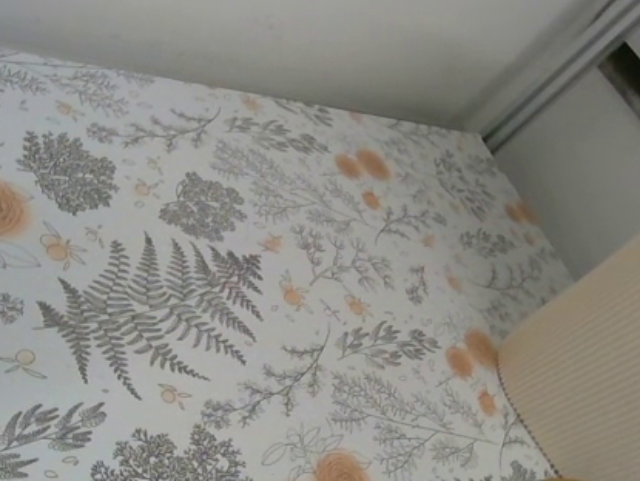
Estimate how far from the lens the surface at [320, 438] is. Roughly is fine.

About 36 cm.

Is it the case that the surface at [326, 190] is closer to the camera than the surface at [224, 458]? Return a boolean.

False

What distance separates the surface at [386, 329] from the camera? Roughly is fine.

About 46 cm.

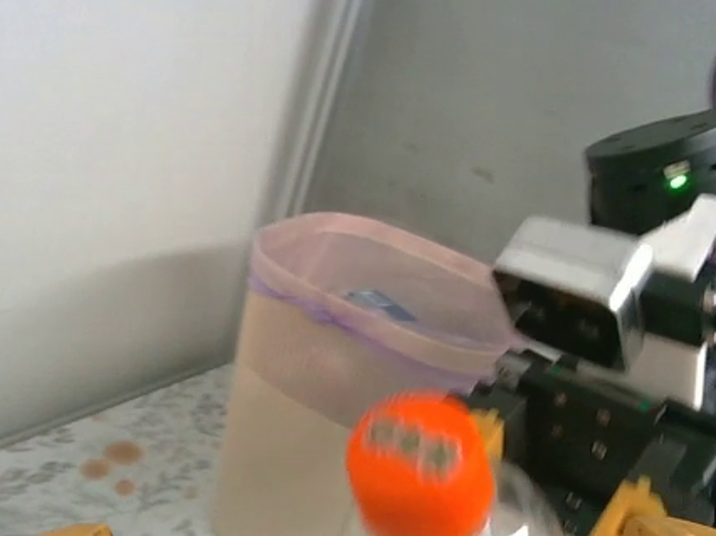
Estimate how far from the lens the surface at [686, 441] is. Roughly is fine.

About 20 cm.

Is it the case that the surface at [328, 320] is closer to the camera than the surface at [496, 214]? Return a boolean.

True

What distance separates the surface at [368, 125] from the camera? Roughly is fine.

About 91 cm.

